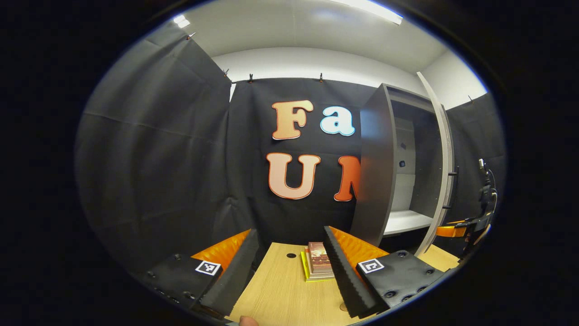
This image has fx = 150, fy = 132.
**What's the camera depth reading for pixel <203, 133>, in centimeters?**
65 cm

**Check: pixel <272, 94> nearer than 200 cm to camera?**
yes

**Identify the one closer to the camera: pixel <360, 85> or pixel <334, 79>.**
pixel <360, 85>

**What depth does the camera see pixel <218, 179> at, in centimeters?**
77 cm

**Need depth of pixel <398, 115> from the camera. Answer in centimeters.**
60 cm

